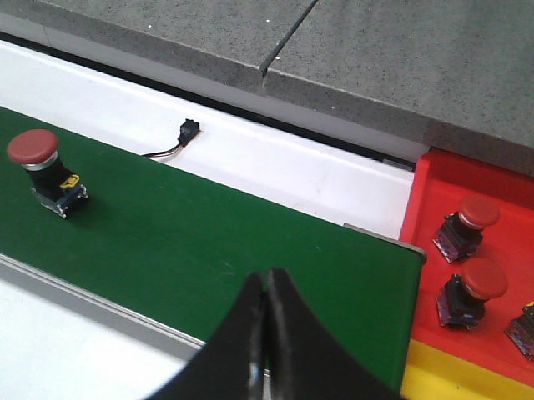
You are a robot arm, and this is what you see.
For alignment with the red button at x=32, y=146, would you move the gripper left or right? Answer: left
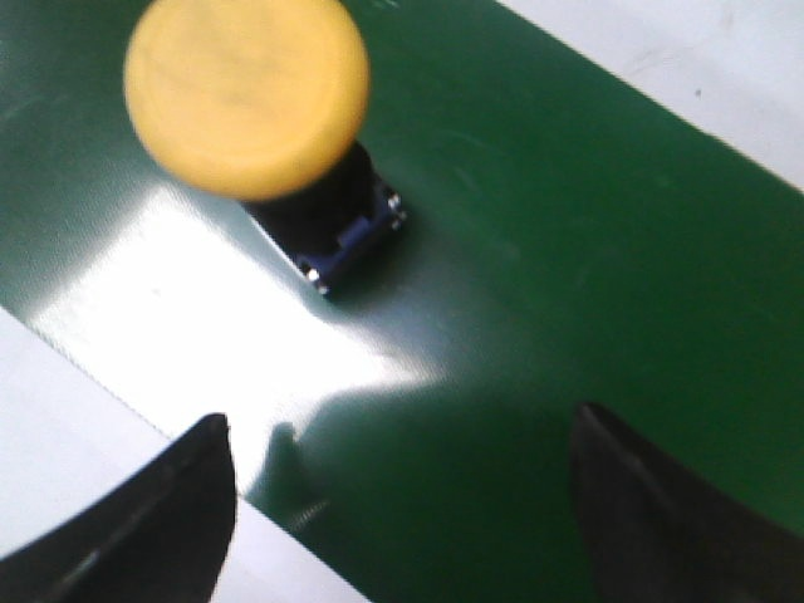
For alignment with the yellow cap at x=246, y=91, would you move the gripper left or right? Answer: left
